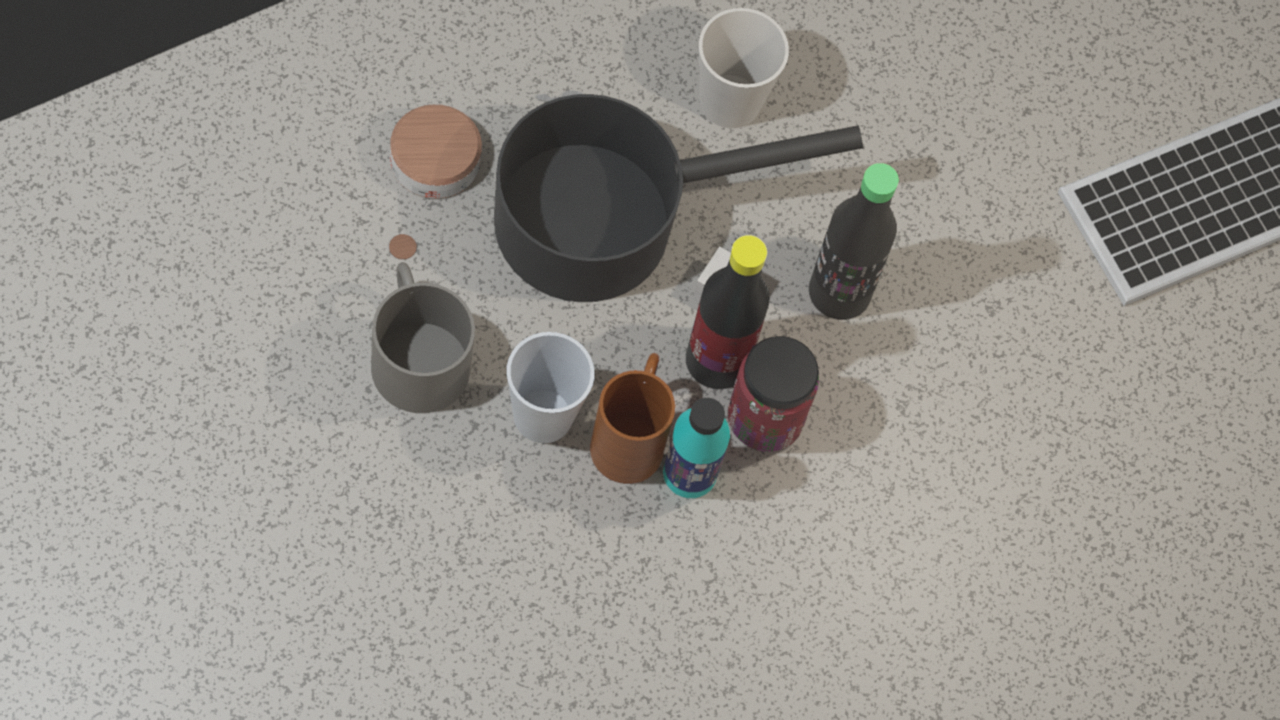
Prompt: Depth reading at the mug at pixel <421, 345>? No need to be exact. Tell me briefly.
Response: 2.8 m, roughly.

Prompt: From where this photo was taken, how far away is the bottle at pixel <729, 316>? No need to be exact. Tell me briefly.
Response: 2.7 m.

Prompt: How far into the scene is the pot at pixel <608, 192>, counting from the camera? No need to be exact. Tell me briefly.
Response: Roughly 2.9 m.

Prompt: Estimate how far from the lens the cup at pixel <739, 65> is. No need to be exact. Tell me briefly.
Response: Looks like 2.9 m.

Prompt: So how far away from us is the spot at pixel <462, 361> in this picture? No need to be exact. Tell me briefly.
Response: Maybe 2.7 m.

